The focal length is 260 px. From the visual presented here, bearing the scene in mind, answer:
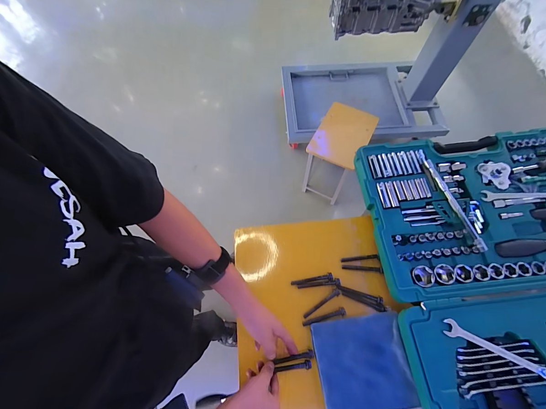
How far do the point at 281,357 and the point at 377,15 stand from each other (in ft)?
4.53

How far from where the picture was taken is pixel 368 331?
526 millimetres

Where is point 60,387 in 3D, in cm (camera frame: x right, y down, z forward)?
(-20.1, 17.4, 24.7)

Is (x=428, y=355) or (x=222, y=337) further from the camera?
(x=222, y=337)

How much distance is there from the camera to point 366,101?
1.67m

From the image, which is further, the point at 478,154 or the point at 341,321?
the point at 478,154

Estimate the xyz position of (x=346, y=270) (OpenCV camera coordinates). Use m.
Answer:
(0.167, 0.152, 0.593)

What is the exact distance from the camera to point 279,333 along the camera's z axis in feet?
1.53

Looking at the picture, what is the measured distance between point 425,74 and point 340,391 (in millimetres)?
1566

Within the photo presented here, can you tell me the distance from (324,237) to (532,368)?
0.43 metres

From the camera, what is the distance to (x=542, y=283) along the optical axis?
50.3 centimetres

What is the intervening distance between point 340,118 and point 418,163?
2.302 ft

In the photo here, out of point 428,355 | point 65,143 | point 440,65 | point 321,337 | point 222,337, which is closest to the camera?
point 65,143

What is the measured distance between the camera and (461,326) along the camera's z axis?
0.48 metres

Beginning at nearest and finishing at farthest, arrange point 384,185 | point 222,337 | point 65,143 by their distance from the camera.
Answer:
point 65,143 → point 384,185 → point 222,337

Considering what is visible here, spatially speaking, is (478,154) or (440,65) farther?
(440,65)

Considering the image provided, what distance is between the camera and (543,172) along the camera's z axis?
61.2cm

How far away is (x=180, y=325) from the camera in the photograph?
0.51 metres

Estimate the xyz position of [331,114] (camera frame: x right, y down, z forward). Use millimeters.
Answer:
(282, -434, 1261)

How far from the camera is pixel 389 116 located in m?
1.62

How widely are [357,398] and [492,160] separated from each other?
2.002ft

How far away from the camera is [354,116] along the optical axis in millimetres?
1238

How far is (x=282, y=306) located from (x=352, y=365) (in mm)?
173
